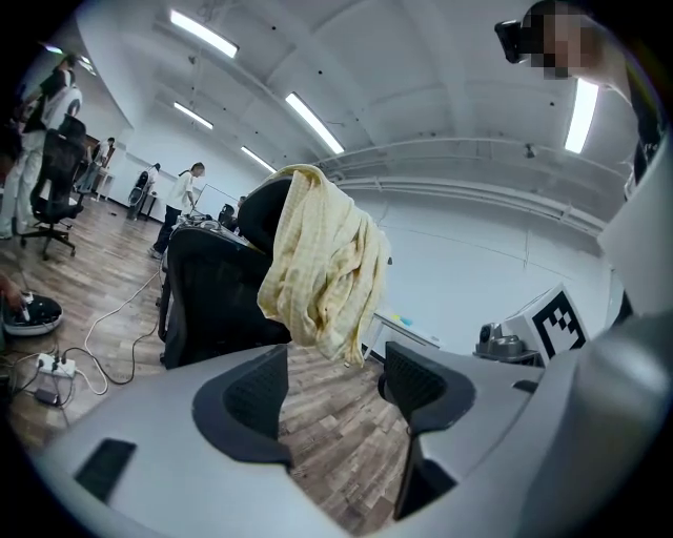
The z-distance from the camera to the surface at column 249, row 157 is 4.07 m.
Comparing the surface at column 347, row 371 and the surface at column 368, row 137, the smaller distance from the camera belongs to the surface at column 347, row 371.
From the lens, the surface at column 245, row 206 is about 0.24 m away.
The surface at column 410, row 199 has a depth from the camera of 2.68 m.
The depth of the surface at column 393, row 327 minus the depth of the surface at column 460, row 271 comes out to -0.28 m.
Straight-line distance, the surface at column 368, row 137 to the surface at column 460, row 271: 2.92 m.
